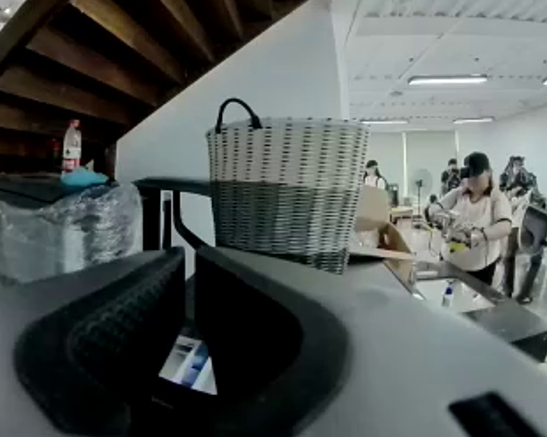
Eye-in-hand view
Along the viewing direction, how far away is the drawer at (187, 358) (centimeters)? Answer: I'd say 51.8 cm.
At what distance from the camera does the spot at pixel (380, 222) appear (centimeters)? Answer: Roughly 172.8 cm from the viewpoint.
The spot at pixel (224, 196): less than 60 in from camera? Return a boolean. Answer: true
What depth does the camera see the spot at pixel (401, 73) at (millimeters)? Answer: Around 3349 mm.
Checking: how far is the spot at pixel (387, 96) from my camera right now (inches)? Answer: About 155.7 in.
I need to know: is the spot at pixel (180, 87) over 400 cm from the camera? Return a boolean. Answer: false
